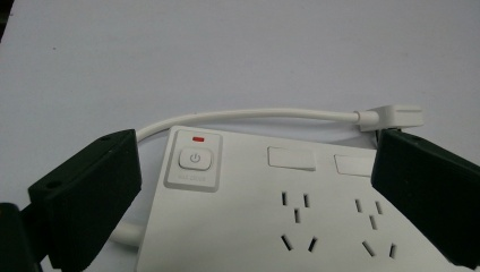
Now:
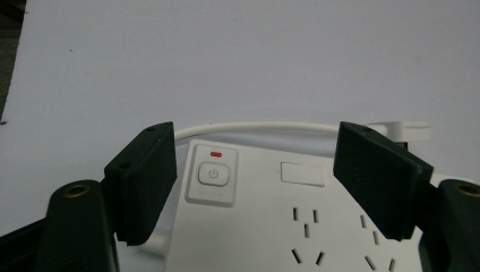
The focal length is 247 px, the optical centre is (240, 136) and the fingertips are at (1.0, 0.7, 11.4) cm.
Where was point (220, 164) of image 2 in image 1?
[202, 148]
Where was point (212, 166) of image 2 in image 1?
[193, 150]
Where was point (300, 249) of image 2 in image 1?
[290, 235]
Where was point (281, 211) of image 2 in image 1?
[269, 196]
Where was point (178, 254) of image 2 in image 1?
[154, 244]
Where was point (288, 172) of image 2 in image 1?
[275, 157]
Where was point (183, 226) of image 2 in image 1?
[161, 213]
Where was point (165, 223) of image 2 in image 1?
[140, 213]
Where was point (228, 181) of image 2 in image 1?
[211, 165]
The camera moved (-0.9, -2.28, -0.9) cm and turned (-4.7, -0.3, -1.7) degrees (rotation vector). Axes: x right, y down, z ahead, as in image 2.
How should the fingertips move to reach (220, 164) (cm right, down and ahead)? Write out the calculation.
Match in image 1: (202, 148)
Lens distortion: small
Corrected for the turn = (202, 148) rotated by (4.7, 0.3, 1.7) degrees = (203, 127)
Disparity in y = 127 − 164 = -37 px
Pixels from centre = 127 − 136 = -9 px
Depth = (focal length × move down − pixels from centre × move ahead) ÷ disparity = (247 × (-2.28) − (-9) × (-0.9)) ÷ (-37) = (-563.16 − 8.1) ÷ (-37) = -571.26 ÷ (-37) = 15.4 cm
Right of the camera = (x − centre x) × depth ÷ focal length = (220 − 240) × 15.4 ÷ 247 = -1.2 cm
Down from the camera = (y − centre y) × depth ÷ focal length = (164 − 136) × 15.4 ÷ 247 = 1.7 cm
From the fingertips = (right, down, depth) − fingertips = (-1.2, 1.7, 15.4) − (1.0, 0.7, 11.4) = (-2.2, 1.0, 4.0) cm
Would the fingertips close on that exact spot? no
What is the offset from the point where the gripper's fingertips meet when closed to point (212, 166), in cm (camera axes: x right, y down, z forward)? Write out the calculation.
Match in image 1: (193, 150)
Lens distortion: small
Corrected for the turn = (193, 150) rotated by (4.7, 0.3, 1.7) degrees = (194, 128)
Disparity in y = 128 − 166 = -38 px
Pixels from centre = 128 − 136 = -8 px
Depth = (focal length × move down − pixels from centre × move ahead) ÷ disparity = (247 × (-2.28) − (-8) × (-0.9)) ÷ (-38) = (-563.16 − 7.2) ÷ (-38) = -570.36 ÷ (-38) = 15.0 cm
Right of the camera = (x − centre x) × depth ÷ focal length = (212 − 240) × 15.0 ÷ 247 = -1.7 cm
Down from the camera = (y − centre y) × depth ÷ focal length = (166 − 136) × 15.0 ÷ 247 = 1.8 cm
From the fingertips = (right, down, depth) − fingertips = (-1.7, 1.8, 15.0) − (1.0, 0.7, 11.4) = (-2.7, 1.1, 3.6) cm
Would the fingertips close on that exact spot? no
